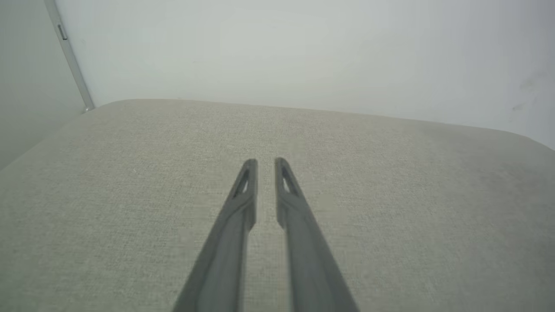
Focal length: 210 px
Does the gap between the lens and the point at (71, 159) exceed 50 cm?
no
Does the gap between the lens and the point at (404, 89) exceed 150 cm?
no
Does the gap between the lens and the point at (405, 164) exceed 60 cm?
no
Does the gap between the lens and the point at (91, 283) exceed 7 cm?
yes
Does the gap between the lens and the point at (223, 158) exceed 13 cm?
yes
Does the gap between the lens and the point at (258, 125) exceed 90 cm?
no
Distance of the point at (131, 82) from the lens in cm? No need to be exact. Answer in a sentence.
I'd estimate 63 cm.
